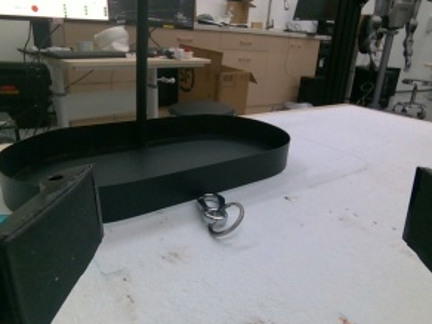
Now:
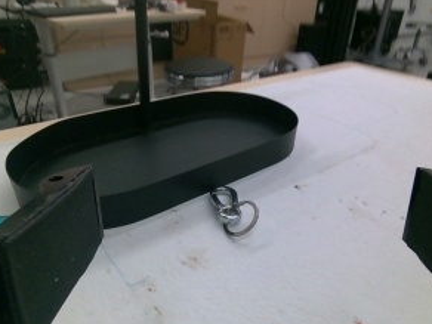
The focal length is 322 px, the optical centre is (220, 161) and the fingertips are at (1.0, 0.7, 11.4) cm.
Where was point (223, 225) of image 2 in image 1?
[208, 226]
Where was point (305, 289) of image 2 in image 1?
[289, 286]
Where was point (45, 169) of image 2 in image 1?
[37, 173]
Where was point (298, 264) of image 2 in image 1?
[282, 263]
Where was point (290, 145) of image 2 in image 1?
[283, 162]
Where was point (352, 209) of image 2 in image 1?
[342, 219]
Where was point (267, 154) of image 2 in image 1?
[258, 167]
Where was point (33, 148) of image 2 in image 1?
[25, 152]
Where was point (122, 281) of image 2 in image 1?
[96, 271]
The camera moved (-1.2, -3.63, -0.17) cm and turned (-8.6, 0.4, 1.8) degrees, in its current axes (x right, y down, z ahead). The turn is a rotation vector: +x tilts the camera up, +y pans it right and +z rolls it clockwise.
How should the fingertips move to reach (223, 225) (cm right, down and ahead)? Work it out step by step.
Match in image 1: (208, 226)
Lens distortion: small
Corrected for the turn = (208, 226) rotated by (8.6, -0.4, -1.8) degrees = (207, 177)
Shift in y = 177 − 225 = -48 px
Pixels from centre = 177 − 161 = 16 px
Depth = (focal length × move down − pixels from centre × move ahead) / shift = (322 × (-3.63) − 16 × (-0.17)) / (-48) = (-1168.86 − (-2.72)) / (-48) = -1166.14 / (-48) = 24.3 cm
Right of the camera = (x − centre x) × depth / focal length = (223 − 220) × 24.3 / 322 = 0.2 cm
Down from the camera = (y − centre y) × depth / focal length = (225 − 161) × 24.3 / 322 = 4.8 cm
From the fingertips = (right, down, depth) − fingertips = (0.2, 4.8, 24.3) − (1.0, 0.7, 11.4) = (-0.8, 4.1, 12.9) cm
Between the fingers? no
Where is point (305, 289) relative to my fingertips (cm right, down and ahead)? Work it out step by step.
Match in image 1: (289, 286)
Lens distortion: small
Corrected for the turn = (289, 286) rotated by (8.6, -0.4, -1.8) degrees = (287, 231)
Shift in y = 231 − 289 = -58 px
Pixels from centre = 231 − 161 = 70 px
Depth = (focal length × move down − pixels from centre × move ahead) / shift = (322 × (-3.63) − 70 × (-0.17)) / (-58) = (-1168.86 − (-11.9)) / (-58) = -1156.96 / (-58) = 19.9 cm
Right of the camera = (x − centre x) × depth / focal length = (305 − 220) × 19.9 / 322 = 5.3 cm
Down from the camera = (y − centre y) × depth / focal length = (289 − 161) × 19.9 / 322 = 7.9 cm
From the fingertips = (right, down, depth) − fingertips = (5.3, 7.9, 19.9) − (1.0, 0.7, 11.4) = (4.3, 7.2, 8.5) cm
Between the fingers? no
